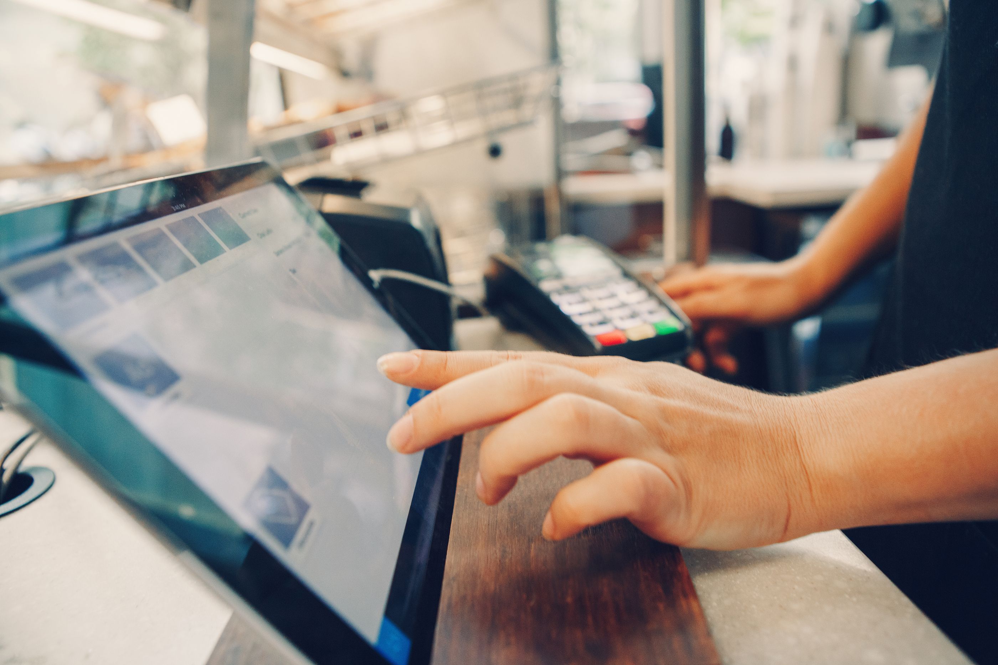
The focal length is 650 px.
the card payment terminal near (585,301) camera depth ... 422 mm.
lens-to-white cable near (423,283) distance ... 394 mm.
measured depth of the spot at (147,453) ... 195 mm.
measured distance the card payment terminal near (585,301) to the white cable near (423,283) ... 106 mm.
depth at the spot at (963,471) ... 257 mm.
distance from camera to the spot at (965,201) ... 389 mm.
viewer distance to the spot at (716,444) ... 271 mm.
